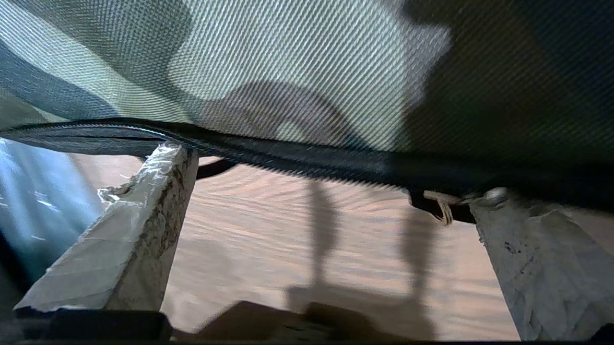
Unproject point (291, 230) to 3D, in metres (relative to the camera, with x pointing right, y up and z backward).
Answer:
(-0.016, -0.059, -0.345)

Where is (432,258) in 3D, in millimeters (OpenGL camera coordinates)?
(109, -75, -296)

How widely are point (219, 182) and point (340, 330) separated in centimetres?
21.7

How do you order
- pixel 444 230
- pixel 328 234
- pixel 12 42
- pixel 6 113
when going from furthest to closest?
pixel 328 234 → pixel 444 230 → pixel 6 113 → pixel 12 42

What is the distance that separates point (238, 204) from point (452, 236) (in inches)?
8.20

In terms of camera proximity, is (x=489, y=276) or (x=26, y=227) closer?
(x=489, y=276)

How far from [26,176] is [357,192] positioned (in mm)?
432

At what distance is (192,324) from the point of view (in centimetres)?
52.6

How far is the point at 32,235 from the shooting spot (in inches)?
17.52

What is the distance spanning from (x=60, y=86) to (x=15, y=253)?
1.643 ft

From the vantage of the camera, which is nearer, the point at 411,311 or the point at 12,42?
the point at 12,42

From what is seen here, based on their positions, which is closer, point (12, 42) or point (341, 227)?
point (12, 42)

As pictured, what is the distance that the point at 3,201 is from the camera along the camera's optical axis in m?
0.435

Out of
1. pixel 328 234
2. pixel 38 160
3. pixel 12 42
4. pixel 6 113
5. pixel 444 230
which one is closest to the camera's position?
pixel 12 42

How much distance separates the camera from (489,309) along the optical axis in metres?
0.298

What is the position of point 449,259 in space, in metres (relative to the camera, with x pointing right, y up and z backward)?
(0.122, -0.075, -0.290)

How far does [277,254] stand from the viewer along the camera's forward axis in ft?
1.217

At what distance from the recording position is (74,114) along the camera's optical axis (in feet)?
0.362

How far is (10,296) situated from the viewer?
0.465 m

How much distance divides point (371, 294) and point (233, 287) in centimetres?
18.6

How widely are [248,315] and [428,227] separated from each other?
284 millimetres

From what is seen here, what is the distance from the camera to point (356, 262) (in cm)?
33.1

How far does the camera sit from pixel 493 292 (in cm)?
28.8
